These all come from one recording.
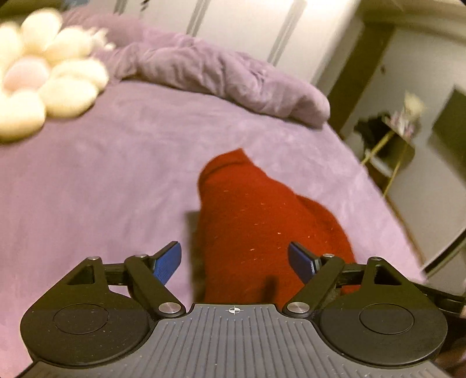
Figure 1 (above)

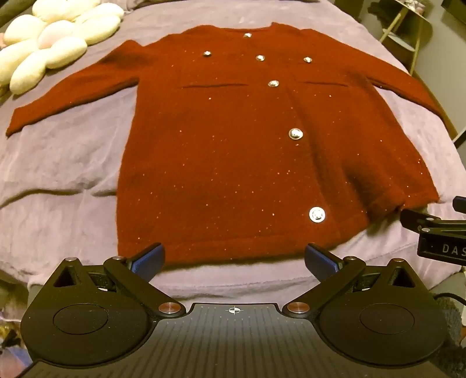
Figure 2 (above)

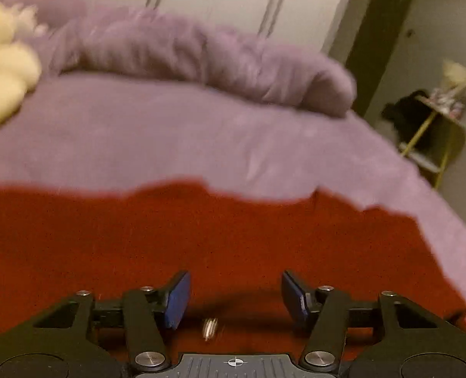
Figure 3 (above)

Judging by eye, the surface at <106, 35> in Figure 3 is 0.62 m from the camera.
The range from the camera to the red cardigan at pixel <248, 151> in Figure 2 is 0.26 m.
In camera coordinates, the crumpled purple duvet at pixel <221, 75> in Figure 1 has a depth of 0.72 m.
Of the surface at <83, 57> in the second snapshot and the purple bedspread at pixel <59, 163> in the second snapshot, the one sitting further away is the surface at <83, 57> in the second snapshot.
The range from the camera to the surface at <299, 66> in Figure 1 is 1.74 m.
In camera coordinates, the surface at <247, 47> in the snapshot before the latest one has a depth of 0.39 m.
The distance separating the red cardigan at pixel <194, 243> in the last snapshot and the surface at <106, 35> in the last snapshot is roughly 0.66 m.
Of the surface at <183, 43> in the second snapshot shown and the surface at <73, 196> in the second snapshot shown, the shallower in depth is the surface at <73, 196> in the second snapshot shown.
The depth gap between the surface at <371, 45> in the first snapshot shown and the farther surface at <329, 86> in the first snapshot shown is 0.99 m.
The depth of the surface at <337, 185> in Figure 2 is 0.25 m.
